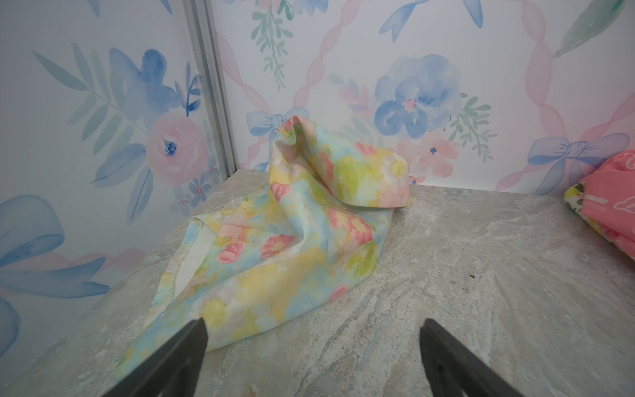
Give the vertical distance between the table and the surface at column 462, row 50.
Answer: 21.6 centimetres
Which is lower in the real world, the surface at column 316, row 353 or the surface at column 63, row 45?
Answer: The surface at column 316, row 353
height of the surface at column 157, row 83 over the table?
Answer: 17.5 centimetres
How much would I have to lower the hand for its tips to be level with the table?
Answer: 11.6 centimetres
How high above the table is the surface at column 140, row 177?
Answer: 6.3 centimetres
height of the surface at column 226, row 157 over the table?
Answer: 2.0 centimetres
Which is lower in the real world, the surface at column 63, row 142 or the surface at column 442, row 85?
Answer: The surface at column 63, row 142
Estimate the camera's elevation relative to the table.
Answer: 20.9 centimetres
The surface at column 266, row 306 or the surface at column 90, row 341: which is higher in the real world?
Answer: The surface at column 266, row 306
